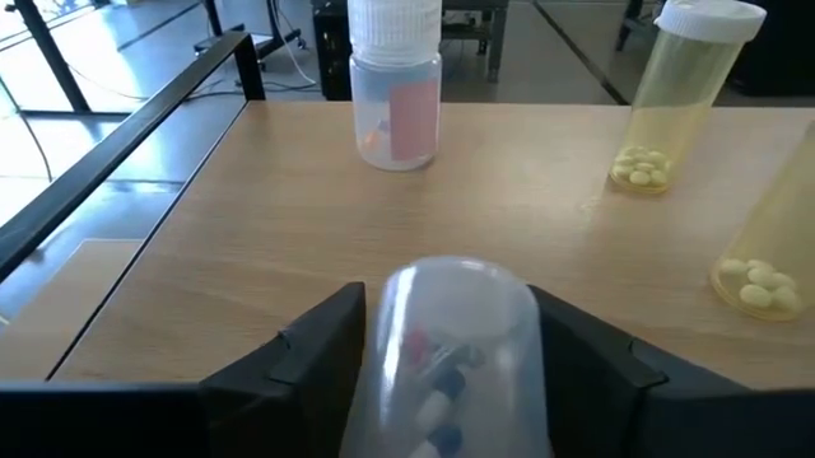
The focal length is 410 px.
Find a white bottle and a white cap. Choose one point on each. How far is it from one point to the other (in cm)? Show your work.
White bottle: pixel (395, 24), depth ≈ 13.2 cm
White cap: pixel (717, 20), depth ≈ 11.6 cm
Difference in the image plane ≈ 9.2 cm
Depth difference = 13.2 - 11.6 = 1.6 cm
Distance = √(difference in the image plane² + depth difference²) = √(9.2² + 1.6²) = 9.3 cm
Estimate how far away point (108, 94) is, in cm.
256.3
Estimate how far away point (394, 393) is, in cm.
8.1
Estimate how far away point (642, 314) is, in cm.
11.7
